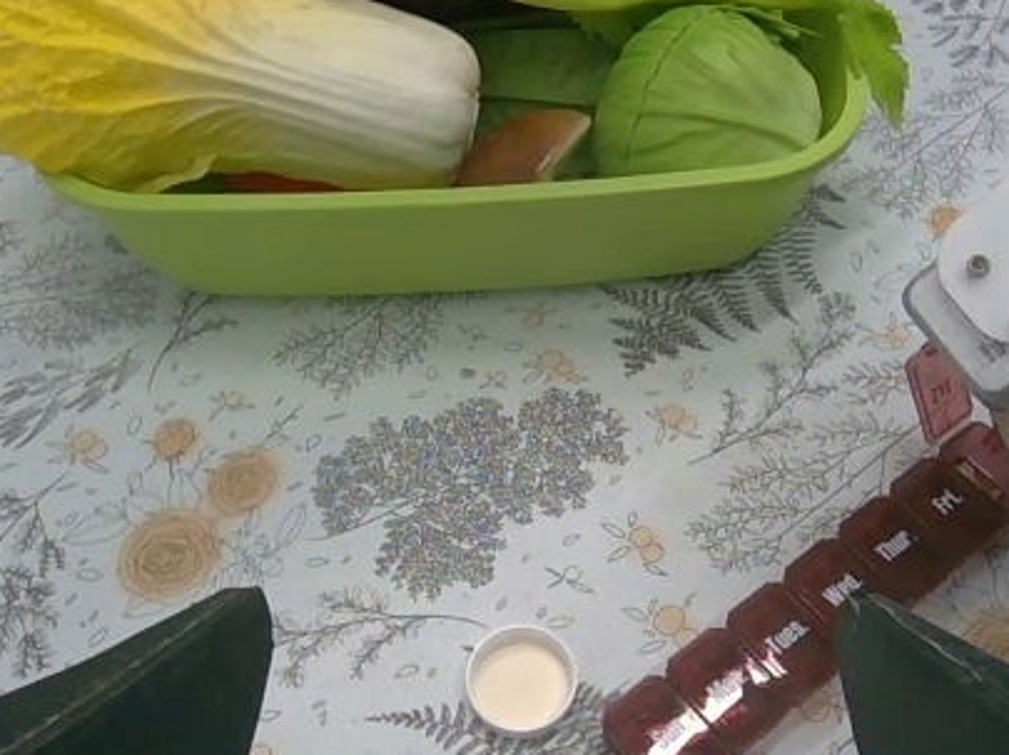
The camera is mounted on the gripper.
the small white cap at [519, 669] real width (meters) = 0.04
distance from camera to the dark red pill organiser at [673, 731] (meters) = 0.32
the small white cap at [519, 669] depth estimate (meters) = 0.36
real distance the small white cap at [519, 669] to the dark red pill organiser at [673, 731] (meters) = 0.07
